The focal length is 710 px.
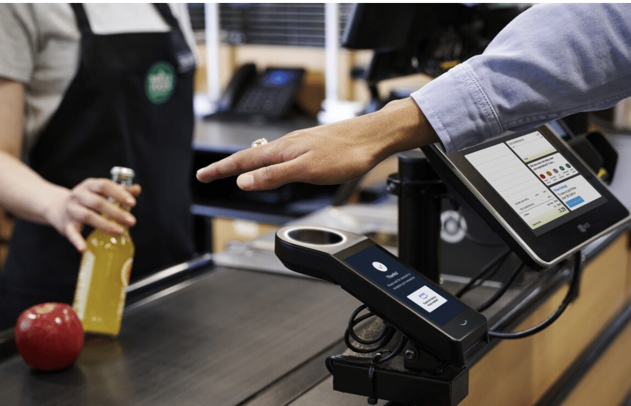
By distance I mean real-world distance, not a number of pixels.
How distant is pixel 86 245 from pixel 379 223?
910mm

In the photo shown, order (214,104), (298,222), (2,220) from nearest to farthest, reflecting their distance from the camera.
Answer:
(298,222), (2,220), (214,104)

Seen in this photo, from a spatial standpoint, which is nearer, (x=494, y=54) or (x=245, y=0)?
(x=494, y=54)

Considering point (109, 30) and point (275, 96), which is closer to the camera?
point (109, 30)

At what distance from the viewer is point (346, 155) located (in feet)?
2.43

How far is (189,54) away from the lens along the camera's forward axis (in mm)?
1800

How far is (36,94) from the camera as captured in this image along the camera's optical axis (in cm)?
152

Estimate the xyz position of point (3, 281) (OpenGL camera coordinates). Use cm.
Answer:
(-74, -19, -168)

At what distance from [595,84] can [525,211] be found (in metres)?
0.18

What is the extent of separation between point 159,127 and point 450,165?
105 centimetres

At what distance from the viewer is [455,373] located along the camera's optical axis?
0.81 meters

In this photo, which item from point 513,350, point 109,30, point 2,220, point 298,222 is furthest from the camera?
point 2,220

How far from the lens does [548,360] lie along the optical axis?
132cm

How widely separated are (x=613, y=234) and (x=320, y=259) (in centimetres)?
117

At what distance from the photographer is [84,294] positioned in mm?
1137

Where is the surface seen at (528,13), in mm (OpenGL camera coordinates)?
(241, 215, -805)

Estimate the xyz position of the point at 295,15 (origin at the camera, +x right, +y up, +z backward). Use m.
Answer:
(-0.11, 1.03, -3.92)

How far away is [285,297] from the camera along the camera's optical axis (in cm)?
136

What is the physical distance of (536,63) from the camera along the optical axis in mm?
764

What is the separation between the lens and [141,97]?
1.70 meters

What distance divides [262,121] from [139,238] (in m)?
2.00

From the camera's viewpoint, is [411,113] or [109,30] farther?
[109,30]

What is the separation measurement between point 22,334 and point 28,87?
67 centimetres
